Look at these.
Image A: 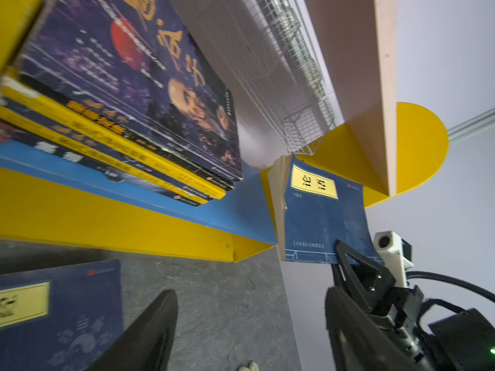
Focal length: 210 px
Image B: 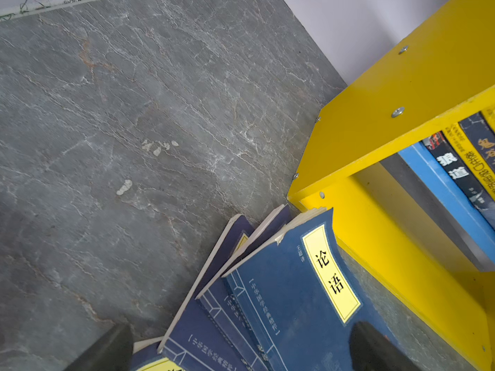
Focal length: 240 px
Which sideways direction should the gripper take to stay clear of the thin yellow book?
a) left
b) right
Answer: a
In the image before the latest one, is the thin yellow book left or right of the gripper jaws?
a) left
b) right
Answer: a
